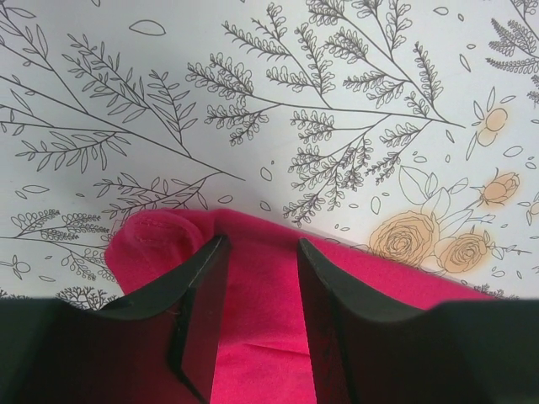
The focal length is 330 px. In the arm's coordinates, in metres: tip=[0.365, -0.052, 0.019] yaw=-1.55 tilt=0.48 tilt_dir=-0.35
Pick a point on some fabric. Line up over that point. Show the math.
Fabric: pixel (263, 357)
Where the gripper would land: (259, 242)
Error right in the image ≈ 0.002 m
Error up in the image ≈ -0.068 m
Image right, in the arm's axes = (cos(yaw), sin(yaw)) = (cos(-1.55), sin(-1.55)) = (0.021, -1.000)
Image up, in the arm's axes = (-sin(yaw), cos(yaw)) = (1.000, 0.021)
Move = error right × image right + error up × image up = 0.002 × (0.021, -1.000) + (-0.068) × (1.000, 0.021) = (-0.068, -0.003) m
Target = tip + move = (0.365, -0.052) + (-0.068, -0.003) = (0.297, -0.055) m
Distance to move = √((-0.068)² + (-0.003)²) = 0.068 m
Lined up before moving (within 0.02 m)? 0.068 ≥ 0.02, so no
